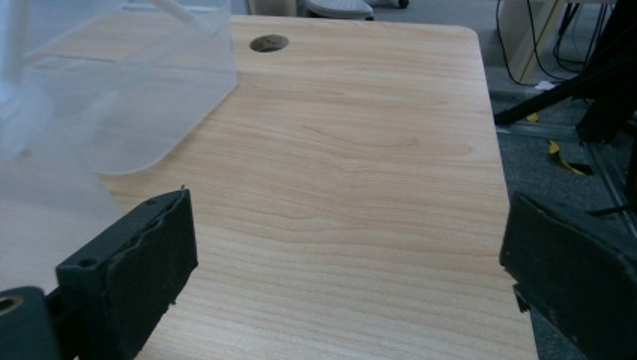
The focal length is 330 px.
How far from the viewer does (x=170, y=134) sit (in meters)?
0.261

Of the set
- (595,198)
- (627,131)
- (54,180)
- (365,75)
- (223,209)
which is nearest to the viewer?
(54,180)

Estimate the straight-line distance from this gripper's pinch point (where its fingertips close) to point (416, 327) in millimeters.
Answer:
103

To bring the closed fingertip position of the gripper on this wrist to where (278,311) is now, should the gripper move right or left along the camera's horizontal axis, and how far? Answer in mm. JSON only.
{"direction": "left", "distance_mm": 31}

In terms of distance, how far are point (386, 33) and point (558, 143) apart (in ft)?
3.461

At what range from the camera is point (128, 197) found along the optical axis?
246 millimetres

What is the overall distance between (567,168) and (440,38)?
0.946 meters

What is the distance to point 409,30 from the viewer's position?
1.383ft

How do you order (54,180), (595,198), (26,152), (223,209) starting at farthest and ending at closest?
(595,198) → (223,209) → (54,180) → (26,152)

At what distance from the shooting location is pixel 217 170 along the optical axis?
0.262 m

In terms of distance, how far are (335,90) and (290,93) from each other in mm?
46

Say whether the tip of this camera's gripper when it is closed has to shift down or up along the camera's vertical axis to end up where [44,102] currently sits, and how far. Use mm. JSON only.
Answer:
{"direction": "up", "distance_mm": 44}

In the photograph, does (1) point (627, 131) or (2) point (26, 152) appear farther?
(1) point (627, 131)

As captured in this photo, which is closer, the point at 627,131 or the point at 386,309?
the point at 386,309

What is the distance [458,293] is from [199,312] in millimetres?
147

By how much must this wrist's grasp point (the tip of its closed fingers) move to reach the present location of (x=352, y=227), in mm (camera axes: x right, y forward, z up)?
(14, 105, -25)

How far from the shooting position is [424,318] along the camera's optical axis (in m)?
0.174

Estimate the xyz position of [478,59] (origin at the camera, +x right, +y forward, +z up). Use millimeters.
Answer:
(179, 362, 135)

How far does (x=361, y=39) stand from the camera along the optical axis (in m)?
0.409

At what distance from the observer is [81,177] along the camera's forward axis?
0.621 feet

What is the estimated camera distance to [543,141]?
1156 mm

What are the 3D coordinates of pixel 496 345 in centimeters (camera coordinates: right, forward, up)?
(9.0, 16.3, -8.4)

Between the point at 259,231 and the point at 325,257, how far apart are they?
0.048 m

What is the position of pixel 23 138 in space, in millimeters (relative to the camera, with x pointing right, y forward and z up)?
(-136, 150, 19)

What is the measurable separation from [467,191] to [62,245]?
0.263 m

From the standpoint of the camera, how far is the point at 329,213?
0.226 metres

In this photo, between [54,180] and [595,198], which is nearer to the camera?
[54,180]
